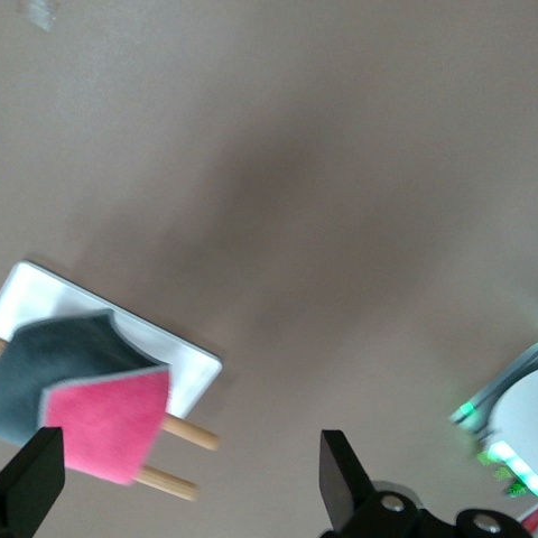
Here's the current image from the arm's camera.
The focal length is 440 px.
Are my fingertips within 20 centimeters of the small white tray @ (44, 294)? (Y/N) N
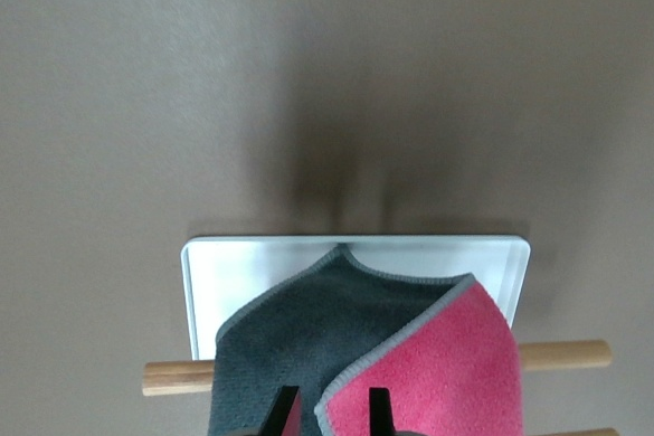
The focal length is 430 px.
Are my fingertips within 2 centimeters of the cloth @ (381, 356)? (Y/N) N
